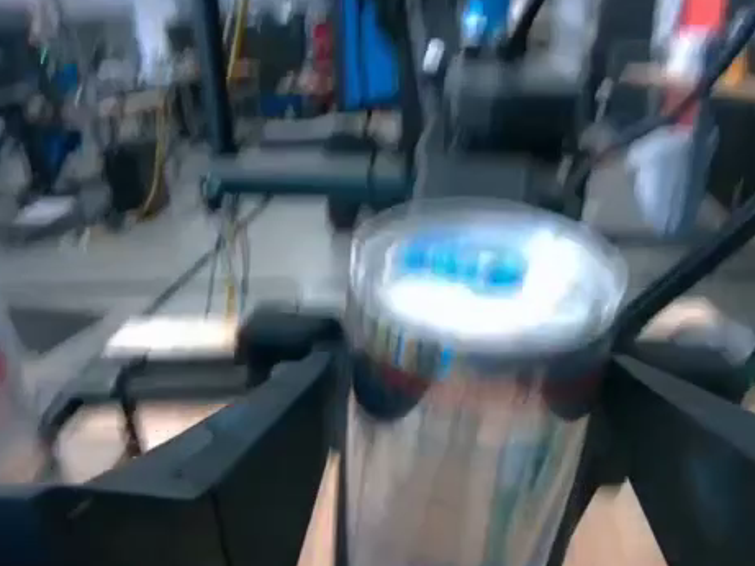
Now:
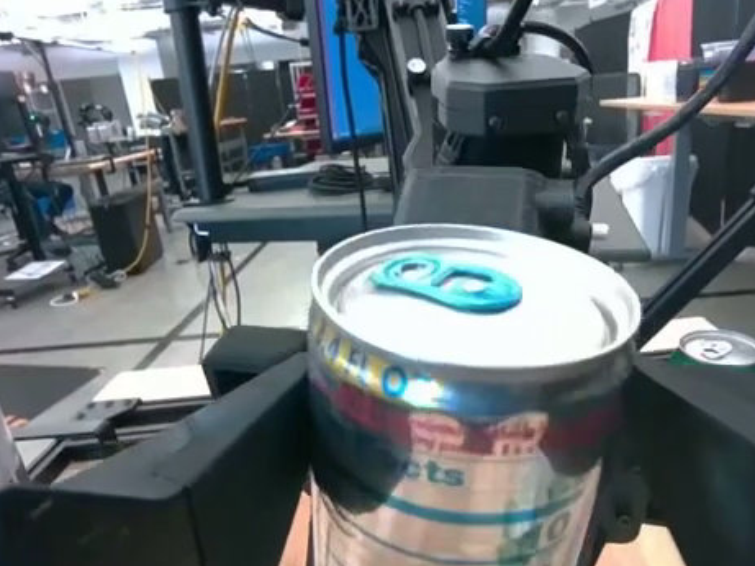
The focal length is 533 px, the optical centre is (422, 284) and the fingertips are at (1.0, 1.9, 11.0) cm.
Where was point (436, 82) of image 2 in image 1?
[449, 80]
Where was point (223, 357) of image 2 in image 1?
[255, 331]
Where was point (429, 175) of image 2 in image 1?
[441, 162]
